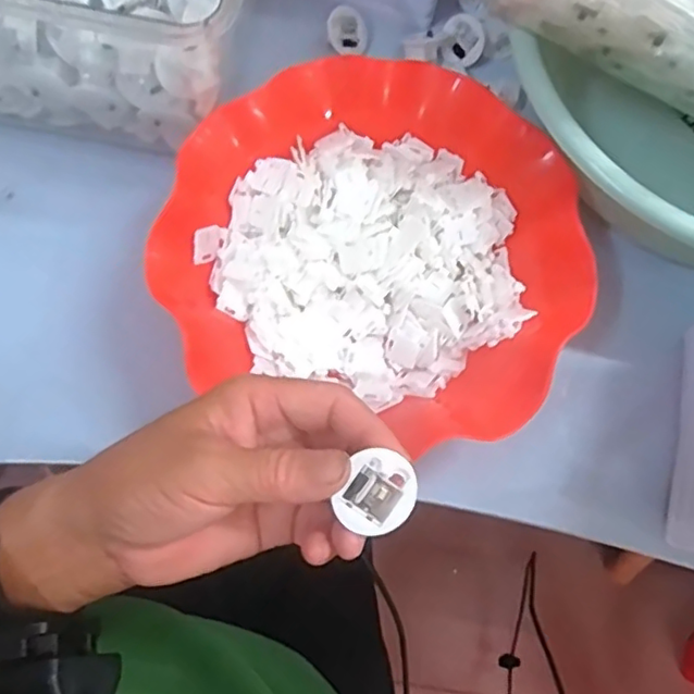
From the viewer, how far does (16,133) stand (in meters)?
0.402

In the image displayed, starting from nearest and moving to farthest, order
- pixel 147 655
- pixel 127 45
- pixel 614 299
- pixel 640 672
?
pixel 127 45
pixel 147 655
pixel 614 299
pixel 640 672

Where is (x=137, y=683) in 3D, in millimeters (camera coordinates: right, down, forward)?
(-107, 171, 333)

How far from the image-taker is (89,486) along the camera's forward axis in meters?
0.251

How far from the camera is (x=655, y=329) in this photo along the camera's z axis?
0.403 meters

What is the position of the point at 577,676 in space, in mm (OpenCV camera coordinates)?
(349, 500, 991)

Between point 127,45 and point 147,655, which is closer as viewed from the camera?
point 127,45

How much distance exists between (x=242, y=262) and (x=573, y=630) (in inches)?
35.75

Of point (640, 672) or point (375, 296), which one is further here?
point (640, 672)

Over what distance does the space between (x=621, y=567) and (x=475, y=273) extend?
78.8 centimetres

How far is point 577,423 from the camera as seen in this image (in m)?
0.386

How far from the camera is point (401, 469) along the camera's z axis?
248mm

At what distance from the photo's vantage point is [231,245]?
36.5 cm

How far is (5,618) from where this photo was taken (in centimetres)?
25.5

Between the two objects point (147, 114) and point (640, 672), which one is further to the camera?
point (640, 672)

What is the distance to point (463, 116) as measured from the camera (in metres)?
0.379

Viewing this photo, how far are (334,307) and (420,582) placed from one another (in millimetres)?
763

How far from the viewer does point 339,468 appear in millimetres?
234

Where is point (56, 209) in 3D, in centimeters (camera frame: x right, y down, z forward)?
(-18.2, -8.6, 40.8)

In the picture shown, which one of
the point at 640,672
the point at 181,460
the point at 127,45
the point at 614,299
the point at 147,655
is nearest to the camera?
the point at 181,460

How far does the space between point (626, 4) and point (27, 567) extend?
33.2 centimetres

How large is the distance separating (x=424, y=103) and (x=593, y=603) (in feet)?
2.883

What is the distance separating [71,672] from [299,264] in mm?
226
